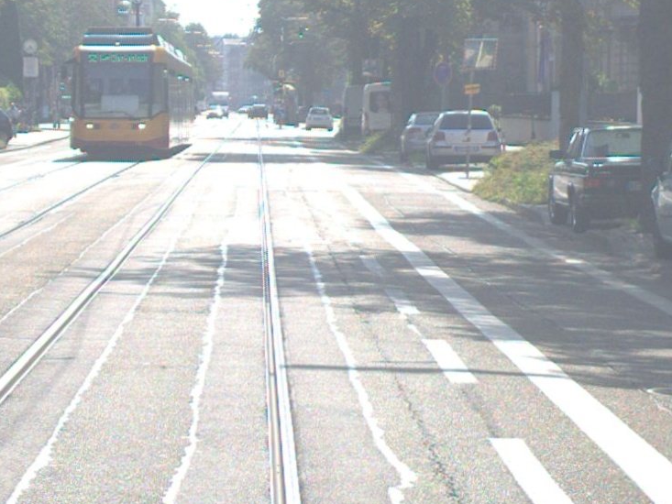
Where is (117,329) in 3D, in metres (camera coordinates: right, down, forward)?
(-1.44, 0.51, 20.76)

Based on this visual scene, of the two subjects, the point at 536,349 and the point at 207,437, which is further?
the point at 536,349

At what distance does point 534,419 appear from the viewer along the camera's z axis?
15.2 m

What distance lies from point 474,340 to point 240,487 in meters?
8.18

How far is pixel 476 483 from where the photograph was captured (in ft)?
41.0

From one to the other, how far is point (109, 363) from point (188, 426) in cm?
357

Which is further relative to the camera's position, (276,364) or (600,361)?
(600,361)

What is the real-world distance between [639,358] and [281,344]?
223 centimetres

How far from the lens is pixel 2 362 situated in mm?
17870

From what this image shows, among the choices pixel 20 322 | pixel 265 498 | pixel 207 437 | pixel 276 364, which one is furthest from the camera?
pixel 20 322

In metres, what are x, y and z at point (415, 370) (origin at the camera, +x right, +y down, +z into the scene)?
(0.46, 0.68, 17.99)

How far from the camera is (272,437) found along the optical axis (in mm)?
14150

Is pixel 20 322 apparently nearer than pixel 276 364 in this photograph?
No

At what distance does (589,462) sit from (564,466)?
190 millimetres

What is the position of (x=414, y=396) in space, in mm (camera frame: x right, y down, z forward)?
(408, 739, 16238)

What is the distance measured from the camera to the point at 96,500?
472 inches

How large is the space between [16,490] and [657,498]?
2500 millimetres

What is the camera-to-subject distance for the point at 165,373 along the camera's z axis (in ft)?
57.4

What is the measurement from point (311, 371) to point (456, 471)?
16.4ft

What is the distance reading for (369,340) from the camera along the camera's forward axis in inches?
796

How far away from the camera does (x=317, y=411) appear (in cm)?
1550

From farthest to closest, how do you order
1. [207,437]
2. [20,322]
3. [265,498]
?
[20,322] → [207,437] → [265,498]

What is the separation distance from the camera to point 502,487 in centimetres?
1241
